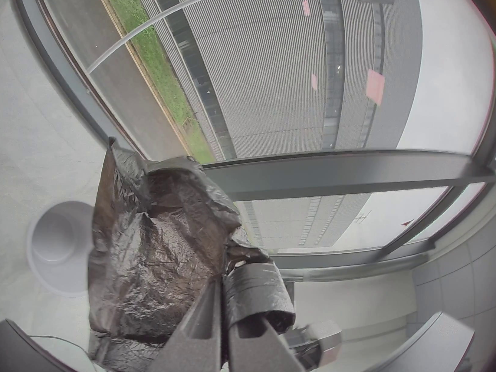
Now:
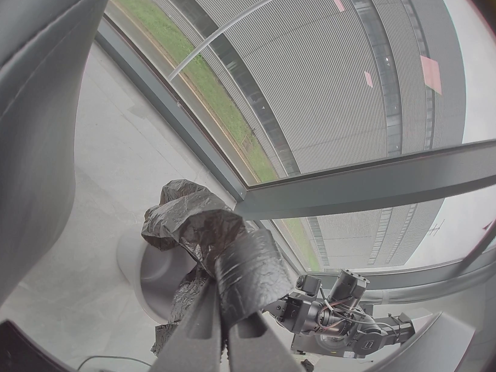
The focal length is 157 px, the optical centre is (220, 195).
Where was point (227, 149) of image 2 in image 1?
[135, 135]
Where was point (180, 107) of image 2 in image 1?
[89, 94]
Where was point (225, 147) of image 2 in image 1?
[133, 134]
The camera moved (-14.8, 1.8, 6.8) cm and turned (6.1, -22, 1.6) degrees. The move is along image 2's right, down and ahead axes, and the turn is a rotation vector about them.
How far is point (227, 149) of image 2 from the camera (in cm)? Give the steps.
Same point in image 1: (135, 135)
Lens distortion: too large to triangulate
Depth by eye ≈ 67.0 cm
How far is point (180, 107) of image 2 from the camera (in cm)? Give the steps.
Same point in image 1: (89, 94)
Lens distortion: too large to triangulate
Depth by eye ≈ 53.5 cm
